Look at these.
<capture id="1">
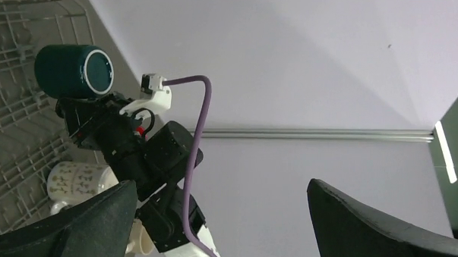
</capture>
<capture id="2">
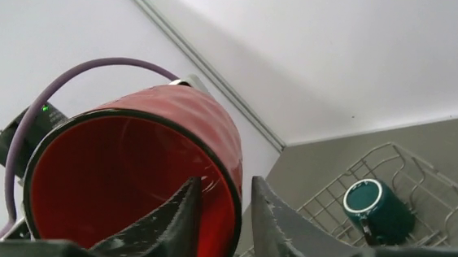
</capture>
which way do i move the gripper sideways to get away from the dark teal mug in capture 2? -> left
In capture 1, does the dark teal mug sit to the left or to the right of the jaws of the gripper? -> left
